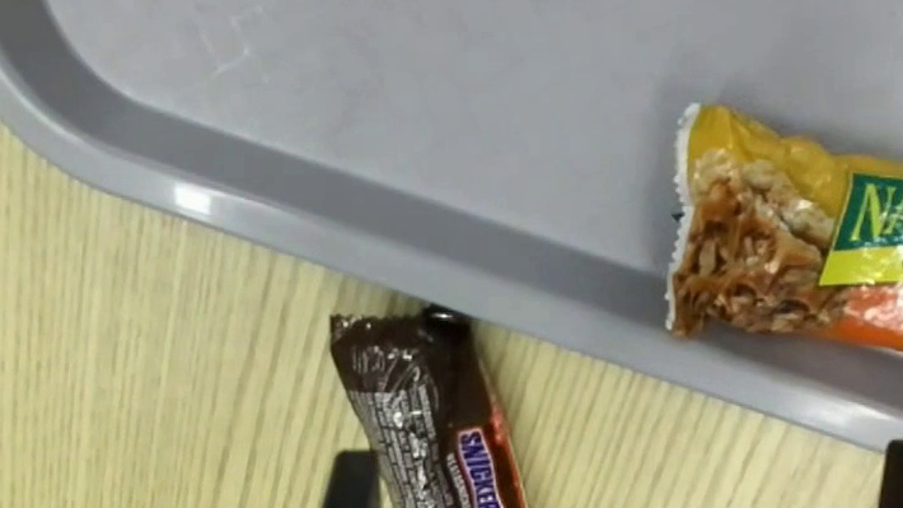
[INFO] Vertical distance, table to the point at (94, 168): 0.7in.
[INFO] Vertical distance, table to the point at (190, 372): 0.0in.
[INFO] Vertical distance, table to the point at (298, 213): 0.6in.
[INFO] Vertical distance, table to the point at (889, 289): 1.2in.
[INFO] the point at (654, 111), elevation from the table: 0.0in.
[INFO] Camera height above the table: 9.1in.
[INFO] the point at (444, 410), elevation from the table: 1.0in.
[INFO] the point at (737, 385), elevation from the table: 0.7in.
